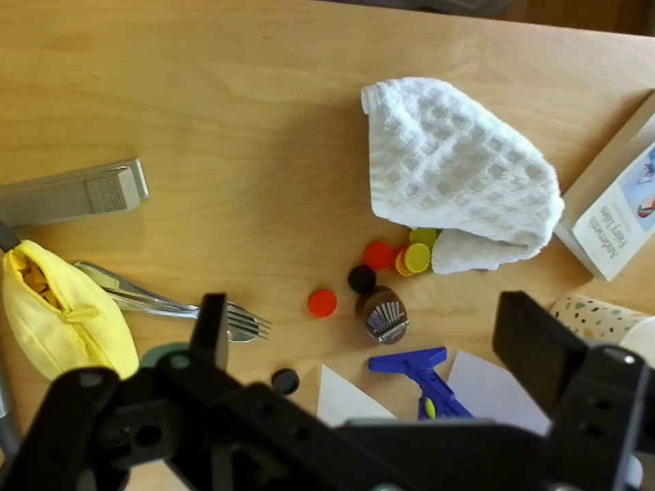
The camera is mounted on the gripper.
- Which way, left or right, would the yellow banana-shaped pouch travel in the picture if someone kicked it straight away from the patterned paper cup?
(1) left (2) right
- 1
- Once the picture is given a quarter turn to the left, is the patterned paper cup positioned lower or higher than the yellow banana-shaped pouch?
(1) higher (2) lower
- 1
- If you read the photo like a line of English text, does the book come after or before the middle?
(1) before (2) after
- 2
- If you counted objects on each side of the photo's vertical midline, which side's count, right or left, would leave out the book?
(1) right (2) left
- 2
